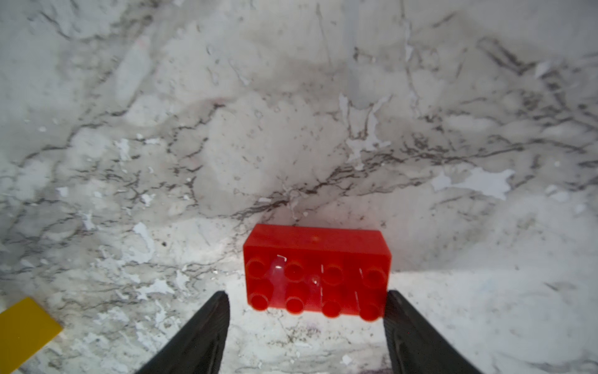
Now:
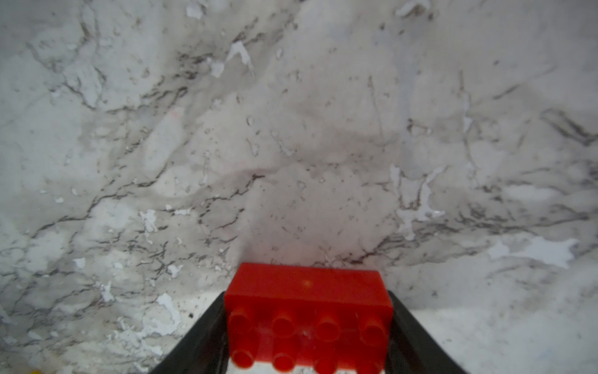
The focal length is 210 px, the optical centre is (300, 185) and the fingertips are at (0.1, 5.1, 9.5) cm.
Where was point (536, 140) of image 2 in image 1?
[473, 69]
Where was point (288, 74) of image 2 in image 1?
[243, 2]
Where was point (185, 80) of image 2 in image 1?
[149, 9]
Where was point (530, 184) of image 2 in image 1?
[468, 114]
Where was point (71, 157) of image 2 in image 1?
[50, 86]
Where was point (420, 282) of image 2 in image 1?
[369, 213]
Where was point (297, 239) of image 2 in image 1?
[256, 169]
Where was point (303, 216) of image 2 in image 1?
[261, 145]
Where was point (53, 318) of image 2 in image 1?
[42, 246]
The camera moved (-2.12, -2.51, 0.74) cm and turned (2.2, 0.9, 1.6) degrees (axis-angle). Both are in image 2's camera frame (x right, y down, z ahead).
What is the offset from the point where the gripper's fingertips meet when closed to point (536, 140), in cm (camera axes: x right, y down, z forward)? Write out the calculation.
Match in image 1: (473, 69)
Lens distortion: small
Without the rotation = (473, 69) rotated by (-2.2, -0.9, -1.6) degrees = (461, 76)
Disparity in x = 461 - 536 = -75 px
Pixels from centre = 461 - 300 = 161 px
Depth = (focal length × move right - pixels from centre × move ahead) / disparity = (210 × (-2.12) - 161 × 0.74) / (-75) = (-445.2 - 119.14) / (-75) = -564.34 / (-75) = 7.5 cm
Right of the camera = (x - centre x) × depth / focal length = (536 - 300) × 7.5 / 210 = 8.4 cm
Down from the camera = (y - centre y) × depth / focal length = (140 - 185) × 7.5 / 210 = -1.6 cm
From the fingertips = (right, down, depth) - fingertips = (8.4, -1.6, 7.5) - (0.1, 5.1, 9.5) = (8.3, -6.7, -2.0) cm
Is that point where the fingertips would close? no
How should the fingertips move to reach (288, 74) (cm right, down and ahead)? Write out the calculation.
Match in image 1: (243, 2)
Lens distortion: small
Without the rotation = (243, 2) rotated by (-2.2, -0.9, -1.6) degrees = (236, 17)
Disparity in y = 17 - 74 = -57 px
Pixels from centre = 17 - 185 = -168 px
Depth = (focal length × move down - pixels from centre × move ahead) / disparity = (210 × (-2.51) - (-168) × 0.74) / (-57) = (-527.1 - (-124.32)) / (-57) = -402.78 / (-57) = 7.1 cm
Right of the camera ≈ -0.4 cm
Down from the camera ≈ -3.5 cm
From the fingertips = (right, down, depth) - fingertips = (-0.4, -3.5, 7.1) - (0.1, 5.1, 9.5) = (-0.5, -8.6, -2.4) cm
Is that point where the fingertips would close? no
